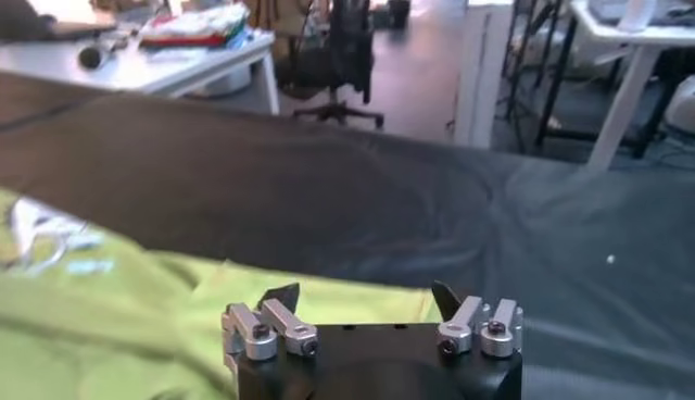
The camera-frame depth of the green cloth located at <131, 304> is 293 millimeters.
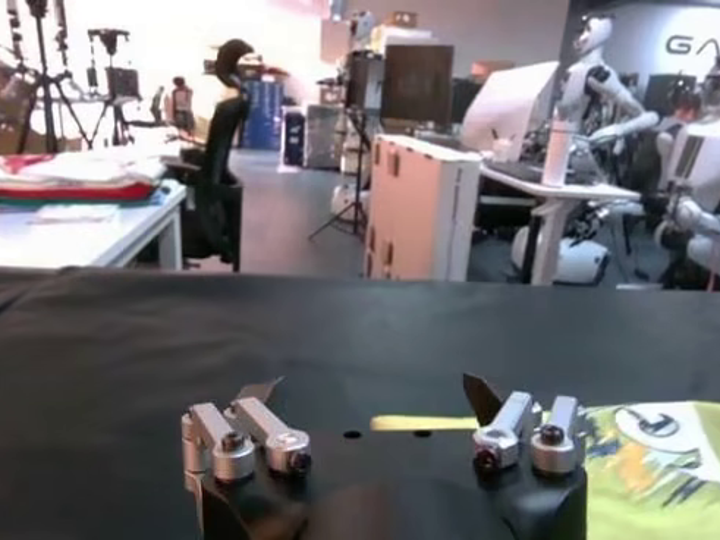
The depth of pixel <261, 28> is 6150 millimeters.
